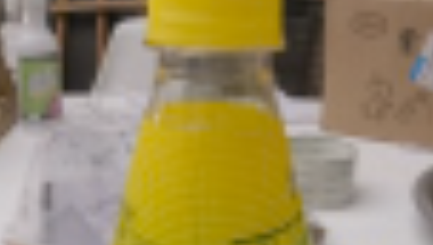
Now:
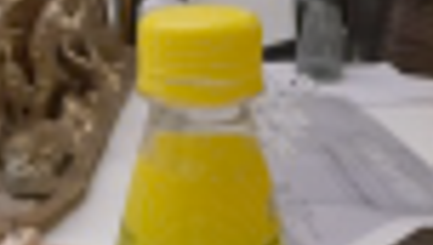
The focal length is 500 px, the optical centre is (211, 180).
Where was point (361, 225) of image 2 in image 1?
hidden
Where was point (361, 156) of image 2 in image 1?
hidden
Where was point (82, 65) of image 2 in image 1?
out of view
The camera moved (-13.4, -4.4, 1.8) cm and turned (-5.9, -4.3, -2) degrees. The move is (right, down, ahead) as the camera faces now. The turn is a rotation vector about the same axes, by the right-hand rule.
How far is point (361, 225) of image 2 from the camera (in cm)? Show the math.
Same point in image 1: hidden, so can't triangulate
Estimated depth ≈ 40.9 cm
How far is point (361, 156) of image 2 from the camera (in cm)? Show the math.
Same point in image 1: hidden, so can't triangulate
Estimated depth ≈ 54.3 cm
